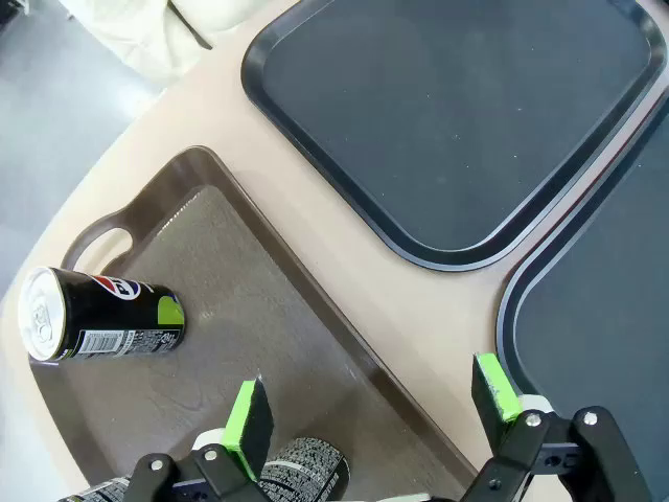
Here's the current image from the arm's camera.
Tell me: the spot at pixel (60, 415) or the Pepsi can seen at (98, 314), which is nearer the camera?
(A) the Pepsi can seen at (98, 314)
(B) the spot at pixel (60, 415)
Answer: (A)
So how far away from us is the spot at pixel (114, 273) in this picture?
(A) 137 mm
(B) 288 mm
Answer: (B)
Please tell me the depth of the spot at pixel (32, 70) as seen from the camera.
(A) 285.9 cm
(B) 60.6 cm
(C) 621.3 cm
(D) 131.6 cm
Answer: (D)
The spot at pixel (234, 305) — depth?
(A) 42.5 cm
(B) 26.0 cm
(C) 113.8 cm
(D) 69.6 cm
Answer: (B)
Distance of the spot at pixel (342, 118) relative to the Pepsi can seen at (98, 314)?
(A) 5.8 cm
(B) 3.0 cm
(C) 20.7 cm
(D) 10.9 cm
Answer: (C)
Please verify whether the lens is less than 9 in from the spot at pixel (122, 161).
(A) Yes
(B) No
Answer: (B)
